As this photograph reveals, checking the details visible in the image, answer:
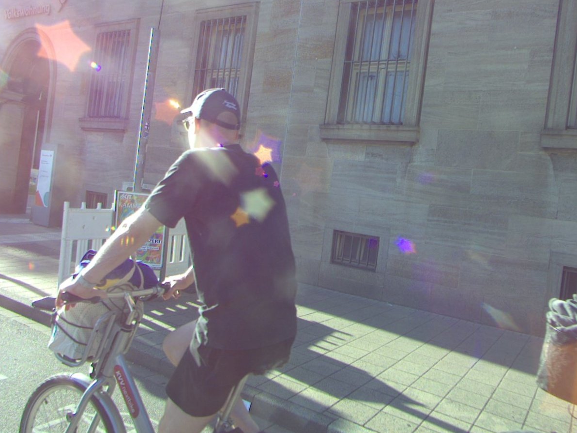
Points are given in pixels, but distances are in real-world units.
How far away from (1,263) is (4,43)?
355 inches

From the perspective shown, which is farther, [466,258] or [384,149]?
[384,149]

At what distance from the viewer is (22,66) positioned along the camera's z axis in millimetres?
14140

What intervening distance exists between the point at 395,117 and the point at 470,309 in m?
3.05

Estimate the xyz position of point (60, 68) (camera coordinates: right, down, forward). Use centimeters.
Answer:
(-573, -360, 1232)

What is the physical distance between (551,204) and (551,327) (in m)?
1.51

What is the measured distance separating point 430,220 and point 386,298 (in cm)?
130

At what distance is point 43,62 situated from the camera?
15.0m

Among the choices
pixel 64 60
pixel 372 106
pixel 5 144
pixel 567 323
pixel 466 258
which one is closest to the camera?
pixel 567 323

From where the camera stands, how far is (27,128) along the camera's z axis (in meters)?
14.9

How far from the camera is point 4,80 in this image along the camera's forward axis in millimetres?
13972

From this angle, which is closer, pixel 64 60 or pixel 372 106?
pixel 372 106

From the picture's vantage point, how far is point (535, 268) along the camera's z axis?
6050 mm

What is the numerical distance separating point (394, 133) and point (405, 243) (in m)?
1.60

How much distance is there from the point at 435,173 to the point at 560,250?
1911 mm

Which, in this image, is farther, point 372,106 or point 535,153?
point 372,106

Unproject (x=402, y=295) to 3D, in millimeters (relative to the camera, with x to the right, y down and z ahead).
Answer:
(1707, 1122, 7046)

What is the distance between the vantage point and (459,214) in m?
6.65

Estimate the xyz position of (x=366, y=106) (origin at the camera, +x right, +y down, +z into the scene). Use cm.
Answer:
(127, -170, 761)

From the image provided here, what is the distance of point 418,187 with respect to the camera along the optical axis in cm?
699

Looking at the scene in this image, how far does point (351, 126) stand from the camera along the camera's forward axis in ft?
24.8

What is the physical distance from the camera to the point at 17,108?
14.4m

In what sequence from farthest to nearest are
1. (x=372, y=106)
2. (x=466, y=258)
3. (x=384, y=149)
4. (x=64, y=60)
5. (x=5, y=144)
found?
(x=5, y=144)
(x=64, y=60)
(x=372, y=106)
(x=384, y=149)
(x=466, y=258)
